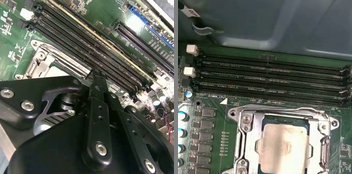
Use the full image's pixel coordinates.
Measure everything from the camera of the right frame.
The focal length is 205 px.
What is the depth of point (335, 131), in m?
0.188
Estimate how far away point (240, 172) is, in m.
0.174
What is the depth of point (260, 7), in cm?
14.2
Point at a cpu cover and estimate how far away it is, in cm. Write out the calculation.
Position in the image: (251, 127)
Edges: (235, 148), (329, 154)
Size in pixels = √((329 - 235)² + (154 - 148)²) = 94 px
Physical size ≈ 8.3 cm
Depth = focal length · physical size / size in pixels = 205 · 8.3 / 94 = 18.1 cm
